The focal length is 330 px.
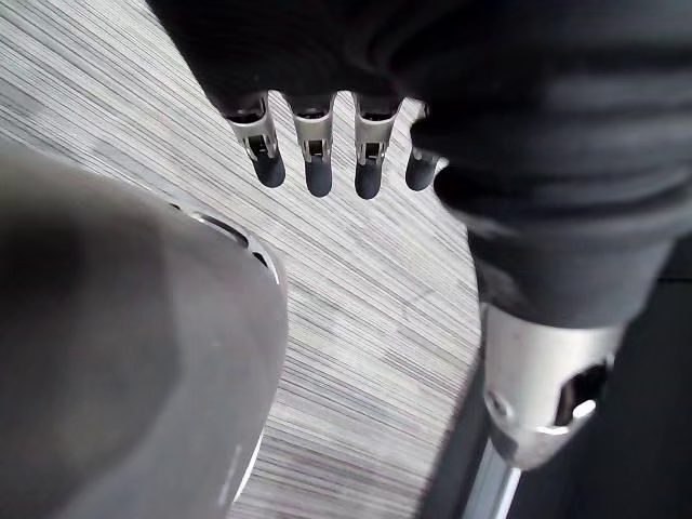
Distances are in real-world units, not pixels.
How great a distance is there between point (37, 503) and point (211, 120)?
0.599 meters

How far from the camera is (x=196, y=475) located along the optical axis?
0.160 meters

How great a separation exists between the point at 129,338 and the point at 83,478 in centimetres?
5.3

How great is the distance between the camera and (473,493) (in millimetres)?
640

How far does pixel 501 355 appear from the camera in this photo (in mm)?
93

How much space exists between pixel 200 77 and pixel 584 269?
0.336 ft

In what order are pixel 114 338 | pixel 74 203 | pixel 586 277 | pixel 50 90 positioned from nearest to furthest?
pixel 586 277, pixel 114 338, pixel 74 203, pixel 50 90

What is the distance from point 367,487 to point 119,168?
0.742m

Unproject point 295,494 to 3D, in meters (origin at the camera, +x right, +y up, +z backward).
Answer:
(-0.111, -0.420, -0.610)

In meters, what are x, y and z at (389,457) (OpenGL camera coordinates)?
(0.074, -0.403, -0.701)

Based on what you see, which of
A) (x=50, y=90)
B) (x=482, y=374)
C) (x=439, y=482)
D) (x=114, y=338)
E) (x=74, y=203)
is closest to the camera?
(x=114, y=338)

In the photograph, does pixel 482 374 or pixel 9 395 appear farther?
pixel 482 374

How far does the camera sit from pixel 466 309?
0.813 metres

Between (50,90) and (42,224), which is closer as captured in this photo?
(42,224)

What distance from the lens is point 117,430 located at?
129mm

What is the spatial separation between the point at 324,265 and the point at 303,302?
85 millimetres

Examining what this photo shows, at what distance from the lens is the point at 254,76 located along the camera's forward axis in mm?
82

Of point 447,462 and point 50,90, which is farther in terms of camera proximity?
point 447,462

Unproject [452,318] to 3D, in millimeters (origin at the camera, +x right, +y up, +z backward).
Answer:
(236, -119, -792)

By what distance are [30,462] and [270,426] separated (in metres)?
0.544

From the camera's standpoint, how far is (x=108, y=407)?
0.128 m

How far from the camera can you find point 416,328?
2.451ft

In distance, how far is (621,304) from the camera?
0.226ft
